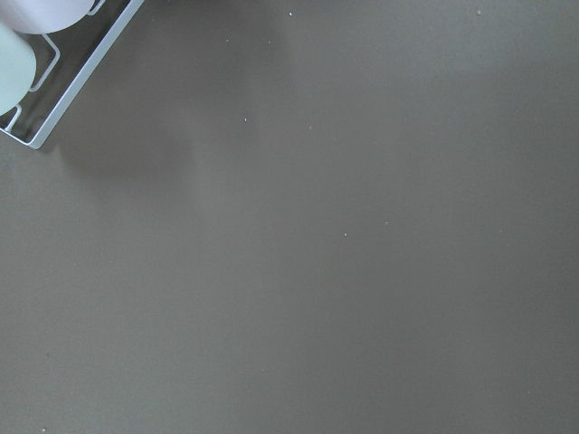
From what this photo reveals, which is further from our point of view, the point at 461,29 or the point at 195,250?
the point at 461,29

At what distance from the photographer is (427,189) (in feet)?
1.26

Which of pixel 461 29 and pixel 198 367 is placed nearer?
pixel 198 367

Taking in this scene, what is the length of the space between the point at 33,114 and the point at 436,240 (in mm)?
378

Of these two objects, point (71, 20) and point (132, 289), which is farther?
point (132, 289)

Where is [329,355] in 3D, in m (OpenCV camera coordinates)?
(0.035, 0.119, 0.368)

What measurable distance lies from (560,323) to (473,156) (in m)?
0.17

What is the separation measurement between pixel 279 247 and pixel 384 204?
10.3cm

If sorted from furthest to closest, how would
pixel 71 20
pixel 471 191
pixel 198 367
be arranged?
pixel 471 191, pixel 198 367, pixel 71 20

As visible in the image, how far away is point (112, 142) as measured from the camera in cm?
37.8

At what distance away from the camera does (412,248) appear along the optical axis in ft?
1.25

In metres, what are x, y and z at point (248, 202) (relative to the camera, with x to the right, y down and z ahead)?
(-0.037, -0.015, 0.377)

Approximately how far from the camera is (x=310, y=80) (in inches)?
15.38

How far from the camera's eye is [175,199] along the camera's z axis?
375mm

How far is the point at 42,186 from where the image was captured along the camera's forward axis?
14.62 inches

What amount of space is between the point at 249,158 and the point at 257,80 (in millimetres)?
74

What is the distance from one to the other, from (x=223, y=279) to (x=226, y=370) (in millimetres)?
77

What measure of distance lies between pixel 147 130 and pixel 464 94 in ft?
0.97

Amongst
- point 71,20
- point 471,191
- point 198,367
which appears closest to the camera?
point 71,20

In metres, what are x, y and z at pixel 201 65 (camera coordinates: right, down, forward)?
(-0.082, -0.142, 0.388)

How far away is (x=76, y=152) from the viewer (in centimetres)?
37.5

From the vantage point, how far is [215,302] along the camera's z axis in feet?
1.21

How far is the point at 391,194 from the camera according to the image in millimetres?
383
